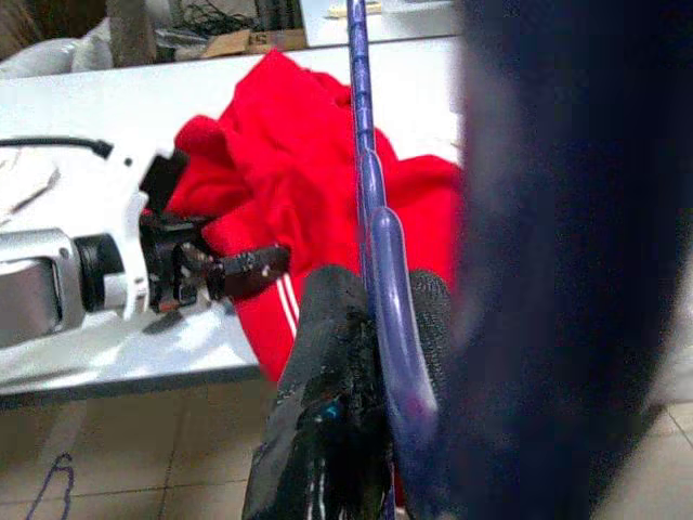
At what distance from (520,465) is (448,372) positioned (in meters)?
0.017

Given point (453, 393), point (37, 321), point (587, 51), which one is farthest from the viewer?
point (37, 321)

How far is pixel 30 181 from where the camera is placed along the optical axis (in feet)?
1.548

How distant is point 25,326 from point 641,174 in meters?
0.300

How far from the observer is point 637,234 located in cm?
4.8

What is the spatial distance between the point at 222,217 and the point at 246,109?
21.2cm

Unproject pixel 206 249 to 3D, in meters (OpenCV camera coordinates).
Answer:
(-0.104, -0.004, 0.324)

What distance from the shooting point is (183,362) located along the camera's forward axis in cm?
29.7

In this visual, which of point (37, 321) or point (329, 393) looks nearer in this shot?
point (329, 393)

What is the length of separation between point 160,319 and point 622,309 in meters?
0.325

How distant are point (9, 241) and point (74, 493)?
40.55 inches

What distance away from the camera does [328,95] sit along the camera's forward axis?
21.51 inches

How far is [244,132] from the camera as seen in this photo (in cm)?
46.6

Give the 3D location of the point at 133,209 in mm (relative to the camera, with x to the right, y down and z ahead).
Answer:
(-135, -29, 276)

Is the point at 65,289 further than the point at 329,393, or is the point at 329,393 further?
the point at 65,289

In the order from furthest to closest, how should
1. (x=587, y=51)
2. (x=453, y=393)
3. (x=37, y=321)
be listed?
1. (x=37, y=321)
2. (x=453, y=393)
3. (x=587, y=51)

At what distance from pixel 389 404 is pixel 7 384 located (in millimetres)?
327

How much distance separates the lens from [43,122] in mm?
626

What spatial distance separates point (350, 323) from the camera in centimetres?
7.3

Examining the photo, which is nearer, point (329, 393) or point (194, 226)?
point (329, 393)

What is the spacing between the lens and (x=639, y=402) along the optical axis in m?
0.070

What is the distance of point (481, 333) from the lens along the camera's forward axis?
0.064 meters

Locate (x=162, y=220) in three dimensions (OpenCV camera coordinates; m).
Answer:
(-0.127, -0.024, 0.302)
